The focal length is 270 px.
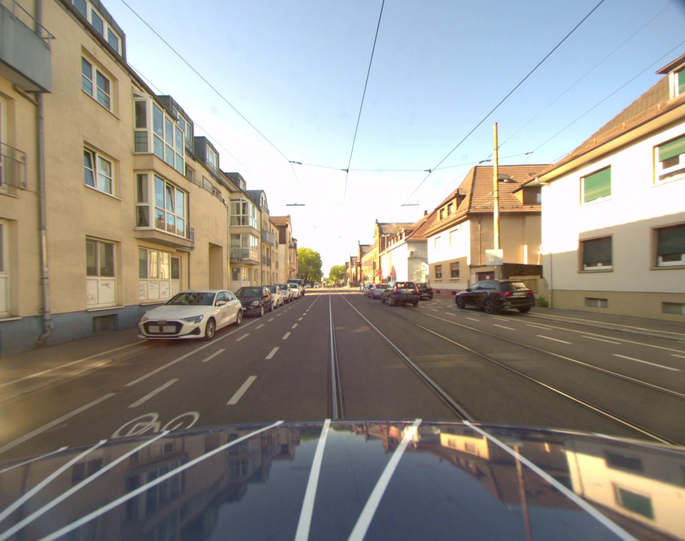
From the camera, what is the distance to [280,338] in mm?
8142

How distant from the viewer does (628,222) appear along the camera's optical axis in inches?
426

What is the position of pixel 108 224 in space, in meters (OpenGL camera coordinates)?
(-7.47, 1.46, -8.20)

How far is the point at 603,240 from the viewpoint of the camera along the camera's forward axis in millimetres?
11791

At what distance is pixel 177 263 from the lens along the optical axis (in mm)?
13280

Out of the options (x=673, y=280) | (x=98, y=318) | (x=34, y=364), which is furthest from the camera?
(x=673, y=280)

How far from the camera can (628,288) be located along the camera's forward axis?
10.7 m

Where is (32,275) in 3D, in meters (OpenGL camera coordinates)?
(-7.33, -0.13, -5.94)

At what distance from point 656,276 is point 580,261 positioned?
9.71 ft

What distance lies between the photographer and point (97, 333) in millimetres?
7851

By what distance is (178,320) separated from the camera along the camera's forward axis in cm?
663

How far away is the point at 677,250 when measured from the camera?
374 inches

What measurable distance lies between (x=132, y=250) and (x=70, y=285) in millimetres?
2623

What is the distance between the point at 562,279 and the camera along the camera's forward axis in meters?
13.7

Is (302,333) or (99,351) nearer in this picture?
(99,351)

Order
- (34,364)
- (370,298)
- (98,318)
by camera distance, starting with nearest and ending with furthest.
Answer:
(34,364) < (98,318) < (370,298)

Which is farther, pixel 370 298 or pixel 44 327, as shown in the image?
pixel 370 298

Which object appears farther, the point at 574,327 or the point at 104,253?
the point at 574,327

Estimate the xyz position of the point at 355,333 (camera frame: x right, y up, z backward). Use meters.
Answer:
(0.40, -2.09, -8.80)

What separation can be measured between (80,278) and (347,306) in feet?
44.7

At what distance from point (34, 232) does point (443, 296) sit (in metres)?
27.5

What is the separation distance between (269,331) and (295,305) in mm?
10778

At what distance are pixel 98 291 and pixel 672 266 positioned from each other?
1873 centimetres
